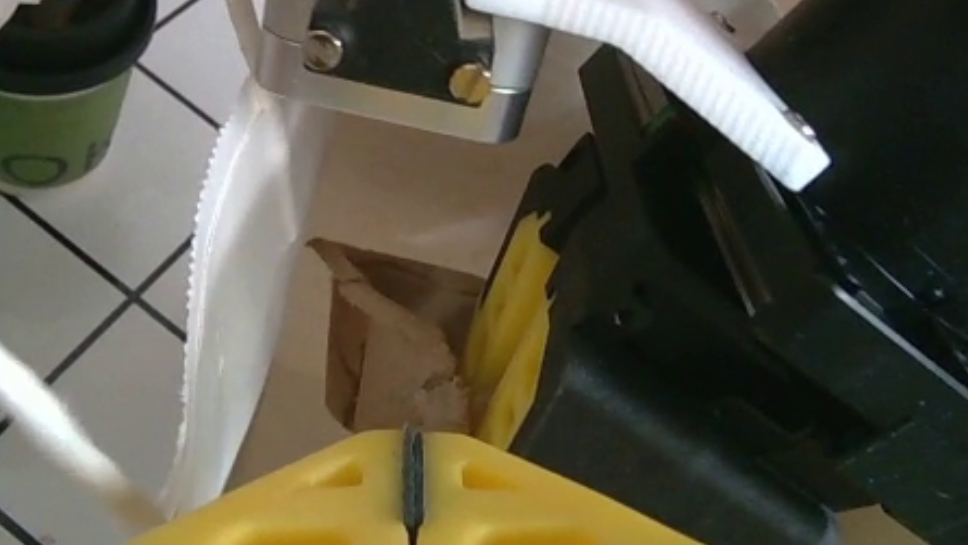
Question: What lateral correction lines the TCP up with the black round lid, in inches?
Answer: left: 4.7 inches

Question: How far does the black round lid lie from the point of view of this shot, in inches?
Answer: 12.4 inches

